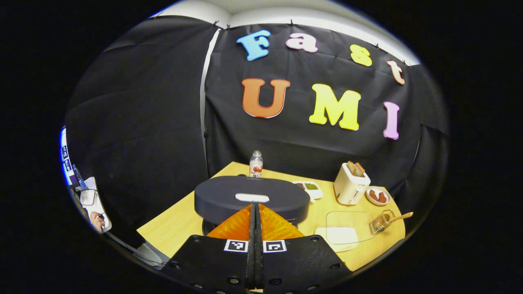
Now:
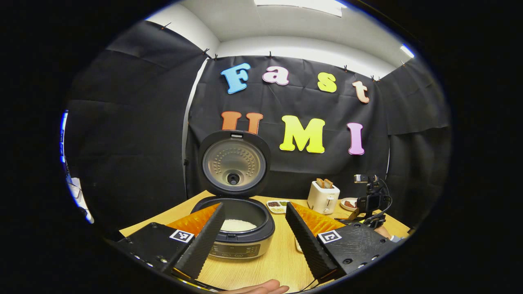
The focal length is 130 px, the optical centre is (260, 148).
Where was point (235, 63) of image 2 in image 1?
[253, 31]
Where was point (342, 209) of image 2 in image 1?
[367, 201]
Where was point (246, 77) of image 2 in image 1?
[266, 44]
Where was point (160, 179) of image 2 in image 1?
[179, 157]
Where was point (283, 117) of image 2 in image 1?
[314, 86]
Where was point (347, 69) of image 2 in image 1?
[379, 47]
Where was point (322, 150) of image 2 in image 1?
[356, 127]
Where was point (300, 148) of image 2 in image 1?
[333, 122]
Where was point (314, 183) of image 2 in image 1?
[344, 165]
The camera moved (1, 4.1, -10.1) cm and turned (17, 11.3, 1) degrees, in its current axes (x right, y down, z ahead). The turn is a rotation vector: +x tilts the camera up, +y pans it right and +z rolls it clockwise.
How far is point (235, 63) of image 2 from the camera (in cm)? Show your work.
Same point in image 1: (253, 31)
Lens distortion: too large to triangulate
Estimated depth ≈ 92.7 cm
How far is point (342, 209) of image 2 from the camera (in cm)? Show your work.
Same point in image 1: (367, 201)
Lens distortion: too large to triangulate
Estimated depth ≈ 54.4 cm
